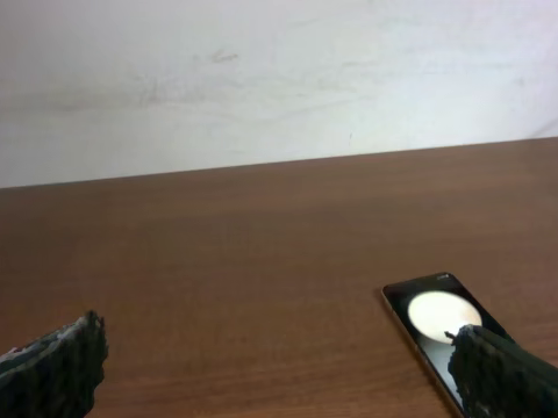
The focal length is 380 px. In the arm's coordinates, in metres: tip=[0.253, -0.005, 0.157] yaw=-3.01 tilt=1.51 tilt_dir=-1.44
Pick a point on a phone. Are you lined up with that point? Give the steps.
Phone: at (427, 297)
Spot straight below the gripper: below the picture
Offset right in the picture ≈ 0.109 m
Offset up in the picture ≈ 0.183 m
Picture right, in the arm's axes = (cos(yaw), sin(yaw)) = (cos(-3.01), sin(-3.01)) = (-0.991, -0.131)
Picture up, in the arm's axes = (-sin(yaw), cos(yaw)) = (0.131, -0.991)
Move = offset right * picture right + offset up * picture up = 0.109 * (-0.991, -0.131) + 0.183 * (0.131, -0.991) = (-0.084, -0.196) m
New position = tip + move = (0.253, -0.005) + (-0.084, -0.196) = (0.169, -0.201) m
Length of the move = sqrt((-0.084)^2 + (-0.196)^2) = 0.213 m
Lined up (within 0.02 m)? 0.213 >= 0.02, so no
